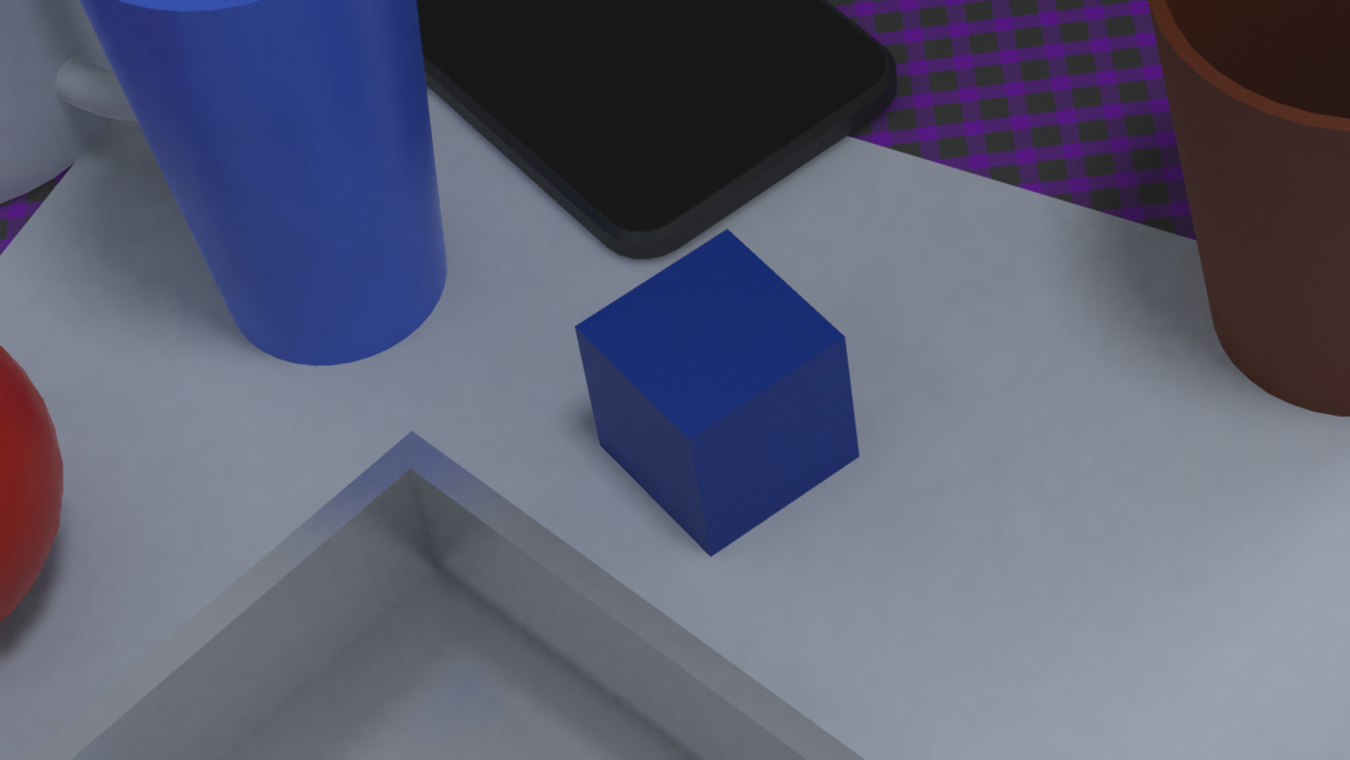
What's the distance from my viewpoint to the spot at pixel (342, 718)? Reply in plain English.
The distance from the camera to the spot at pixel (342, 718) is 65.0 cm.
Distance of the block at (719, 391) from camera < 40 cm?
Nope
Work out how far the spot at pixel (1222, 28) is from the block at (719, 391). Reply in plain English.
The vector from the spot at pixel (1222, 28) to the block at (719, 391) has a length of 11.8 cm.
